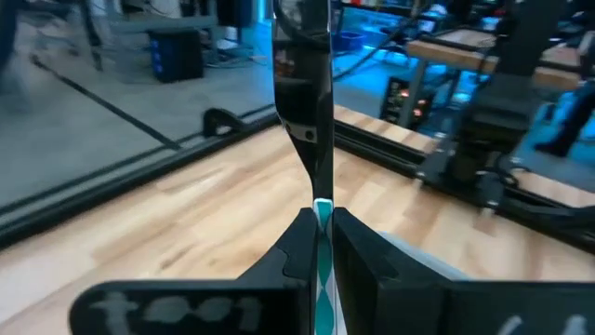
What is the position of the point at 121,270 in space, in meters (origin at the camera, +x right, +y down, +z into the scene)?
(-0.192, 0.107, 0.321)

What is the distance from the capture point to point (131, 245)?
350 millimetres

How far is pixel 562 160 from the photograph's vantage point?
2537 millimetres

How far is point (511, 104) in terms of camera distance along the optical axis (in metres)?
0.386

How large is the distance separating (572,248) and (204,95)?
10.109ft

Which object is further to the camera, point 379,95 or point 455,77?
point 379,95

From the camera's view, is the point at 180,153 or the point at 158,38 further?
the point at 158,38

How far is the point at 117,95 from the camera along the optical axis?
2.840 meters

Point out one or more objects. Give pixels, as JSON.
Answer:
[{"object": "teal-and-white patterned handle", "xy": [323, 251]}]

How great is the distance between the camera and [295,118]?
104 millimetres

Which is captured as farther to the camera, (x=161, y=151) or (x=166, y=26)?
(x=166, y=26)

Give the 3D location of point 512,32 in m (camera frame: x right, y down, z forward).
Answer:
(0.262, -0.170, 0.366)

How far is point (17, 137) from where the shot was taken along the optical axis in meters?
2.099

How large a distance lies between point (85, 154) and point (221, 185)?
6.668ft

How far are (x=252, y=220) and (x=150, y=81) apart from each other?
3367 mm

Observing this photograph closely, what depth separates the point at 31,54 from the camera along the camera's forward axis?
3561 millimetres

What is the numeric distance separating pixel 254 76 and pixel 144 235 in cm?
355.1

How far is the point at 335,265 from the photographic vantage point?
0.304 feet
